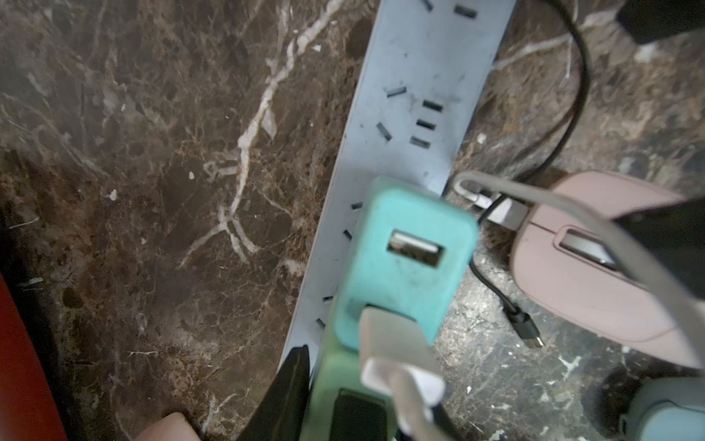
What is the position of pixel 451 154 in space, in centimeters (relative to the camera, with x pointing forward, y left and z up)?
(9.4, -3.9, 2.4)

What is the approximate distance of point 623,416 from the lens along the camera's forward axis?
131 mm

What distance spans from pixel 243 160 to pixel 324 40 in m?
0.071

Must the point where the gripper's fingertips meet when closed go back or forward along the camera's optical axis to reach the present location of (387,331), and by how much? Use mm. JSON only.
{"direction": "back", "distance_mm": 45}

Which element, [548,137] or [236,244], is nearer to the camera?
[548,137]

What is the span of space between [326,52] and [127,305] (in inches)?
7.80

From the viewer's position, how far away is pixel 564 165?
0.114m

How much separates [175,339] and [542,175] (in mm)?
236

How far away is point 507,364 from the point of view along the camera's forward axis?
137mm

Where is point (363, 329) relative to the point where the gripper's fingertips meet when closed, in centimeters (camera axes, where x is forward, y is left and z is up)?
(-4.5, -0.3, 2.9)

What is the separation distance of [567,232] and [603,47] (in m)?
0.075

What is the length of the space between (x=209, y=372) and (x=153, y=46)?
0.188m

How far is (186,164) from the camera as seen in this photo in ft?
0.465

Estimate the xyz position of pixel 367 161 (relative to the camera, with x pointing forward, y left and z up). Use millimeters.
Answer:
(99, -7, 22)

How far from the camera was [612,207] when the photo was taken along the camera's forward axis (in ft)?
0.303

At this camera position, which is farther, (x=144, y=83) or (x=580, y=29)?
(x=144, y=83)

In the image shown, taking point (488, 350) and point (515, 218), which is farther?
point (488, 350)

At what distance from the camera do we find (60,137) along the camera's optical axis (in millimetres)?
150

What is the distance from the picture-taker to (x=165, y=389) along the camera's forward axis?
178 mm

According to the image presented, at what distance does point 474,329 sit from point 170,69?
21.1 centimetres

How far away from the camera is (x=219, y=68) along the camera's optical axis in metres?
0.128

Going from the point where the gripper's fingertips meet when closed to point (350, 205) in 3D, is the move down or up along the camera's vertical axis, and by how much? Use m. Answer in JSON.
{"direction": "up", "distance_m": 0.056}

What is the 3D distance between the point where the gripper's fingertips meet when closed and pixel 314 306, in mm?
28

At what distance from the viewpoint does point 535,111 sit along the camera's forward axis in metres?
0.112

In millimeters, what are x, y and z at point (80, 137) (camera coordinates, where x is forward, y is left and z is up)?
(148, 162, 47)
